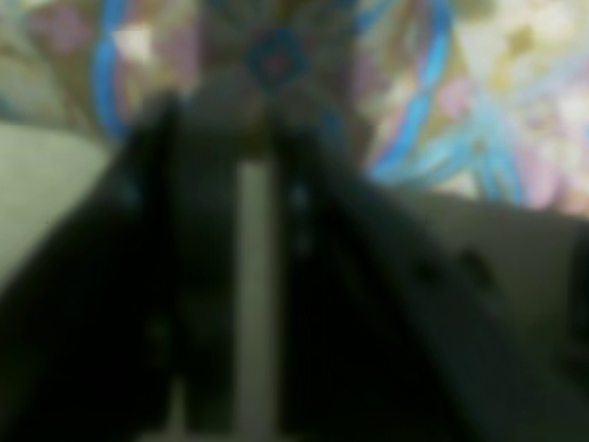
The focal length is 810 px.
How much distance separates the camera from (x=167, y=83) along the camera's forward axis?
7.40 inches

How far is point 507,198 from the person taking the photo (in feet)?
0.757

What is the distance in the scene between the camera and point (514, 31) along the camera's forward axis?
0.672ft

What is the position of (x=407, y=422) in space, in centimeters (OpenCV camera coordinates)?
(1.0, 1.9, 7.8)

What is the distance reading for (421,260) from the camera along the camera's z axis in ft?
0.278

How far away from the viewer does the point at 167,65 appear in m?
0.186

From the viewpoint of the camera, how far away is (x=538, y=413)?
66 millimetres

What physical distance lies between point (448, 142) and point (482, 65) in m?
0.022

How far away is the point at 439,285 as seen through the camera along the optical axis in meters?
0.081

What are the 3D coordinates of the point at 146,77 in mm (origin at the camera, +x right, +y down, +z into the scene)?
(-35, -34, 186)

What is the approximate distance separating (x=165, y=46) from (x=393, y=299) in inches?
4.77

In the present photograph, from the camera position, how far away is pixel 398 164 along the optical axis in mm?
216

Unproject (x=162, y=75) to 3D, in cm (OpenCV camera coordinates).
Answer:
(-3.1, -3.4, 18.7)

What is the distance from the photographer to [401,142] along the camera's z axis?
0.698 feet
